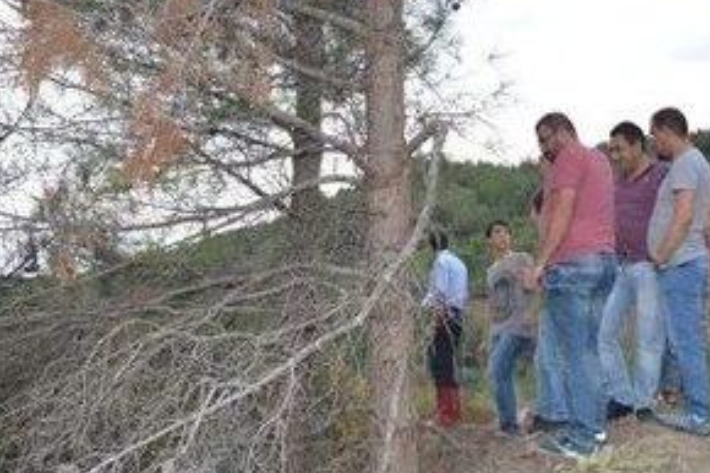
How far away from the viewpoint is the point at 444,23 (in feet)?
24.6

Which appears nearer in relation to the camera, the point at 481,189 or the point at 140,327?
the point at 140,327

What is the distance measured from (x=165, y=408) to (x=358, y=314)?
90 centimetres

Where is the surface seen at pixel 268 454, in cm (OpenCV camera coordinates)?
(-36, 91, 596)

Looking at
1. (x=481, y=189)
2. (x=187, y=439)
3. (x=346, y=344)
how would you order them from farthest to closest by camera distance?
(x=481, y=189) → (x=346, y=344) → (x=187, y=439)

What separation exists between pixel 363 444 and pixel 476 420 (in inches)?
104

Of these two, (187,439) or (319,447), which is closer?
(187,439)

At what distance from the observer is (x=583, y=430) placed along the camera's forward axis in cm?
688

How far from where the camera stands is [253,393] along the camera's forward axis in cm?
579

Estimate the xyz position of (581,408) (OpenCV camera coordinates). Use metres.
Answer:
(1.09, 0.82, 6.85)

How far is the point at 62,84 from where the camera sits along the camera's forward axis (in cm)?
603

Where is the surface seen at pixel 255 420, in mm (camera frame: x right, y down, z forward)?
(-432, 800, 6236)

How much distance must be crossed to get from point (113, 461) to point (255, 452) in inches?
26.5

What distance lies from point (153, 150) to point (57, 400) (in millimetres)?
1199

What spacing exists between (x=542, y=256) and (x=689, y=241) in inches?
30.9

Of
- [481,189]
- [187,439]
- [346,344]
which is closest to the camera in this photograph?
[187,439]

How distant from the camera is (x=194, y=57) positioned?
5.83 meters

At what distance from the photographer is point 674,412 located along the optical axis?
25.8 feet

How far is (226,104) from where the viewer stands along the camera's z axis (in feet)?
22.5

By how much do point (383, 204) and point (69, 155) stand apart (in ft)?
5.03

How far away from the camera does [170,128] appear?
5.70m

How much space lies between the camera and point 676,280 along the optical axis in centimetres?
718
